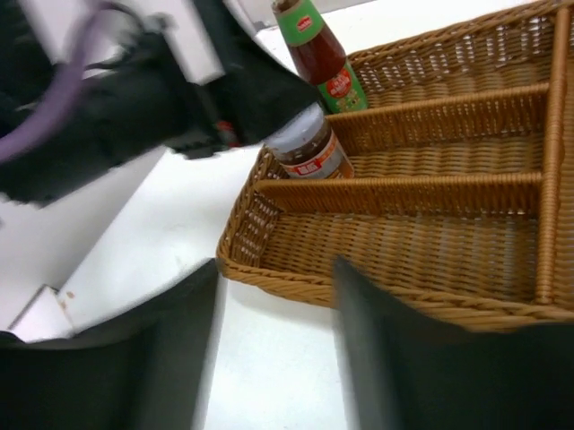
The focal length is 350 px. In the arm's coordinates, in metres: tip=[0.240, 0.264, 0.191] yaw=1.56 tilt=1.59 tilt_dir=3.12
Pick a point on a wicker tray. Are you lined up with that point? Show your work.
Wicker tray: pixel (451, 217)
Going straight down, the gripper lands at: (402, 372)
Offset right in the image ≈ 0.071 m
Offset up in the image ≈ 0.112 m
Image right, in the arm's axes = (cos(yaw), sin(yaw)) = (cos(1.56), sin(1.56)) = (0.011, 1.000)
Image up, in the arm's axes = (-sin(yaw), cos(yaw)) = (-1.000, 0.011)
Move = offset right · image right + offset up · image up = 0.071 · (0.011, 1.000) + 0.112 · (-1.000, 0.011) = (-0.111, 0.072) m
Target = tip + move = (0.240, 0.264) + (-0.111, 0.072) = (0.129, 0.336) m
Length of the move = √((-0.111)² + 0.072²) = 0.132 m
Lined up (within 0.02 m)? 0.132 ≥ 0.02, so no
